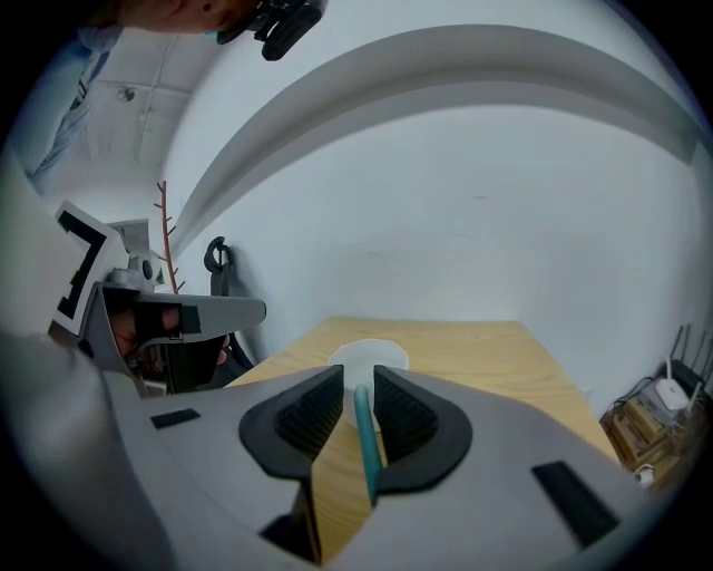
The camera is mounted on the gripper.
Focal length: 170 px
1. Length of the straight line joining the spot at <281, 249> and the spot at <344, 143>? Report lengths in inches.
Roughly 17.9 inches.
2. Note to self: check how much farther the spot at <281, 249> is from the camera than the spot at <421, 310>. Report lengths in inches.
7.0 inches.
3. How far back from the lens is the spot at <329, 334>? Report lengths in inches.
It's about 18.7 inches away.
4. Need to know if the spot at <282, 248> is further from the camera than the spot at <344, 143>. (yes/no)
yes
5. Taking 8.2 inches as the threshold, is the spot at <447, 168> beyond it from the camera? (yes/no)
yes
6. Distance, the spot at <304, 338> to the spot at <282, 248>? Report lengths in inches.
Somewhere around 15.1 inches.
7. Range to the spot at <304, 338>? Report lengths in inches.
18.1 inches, roughly.
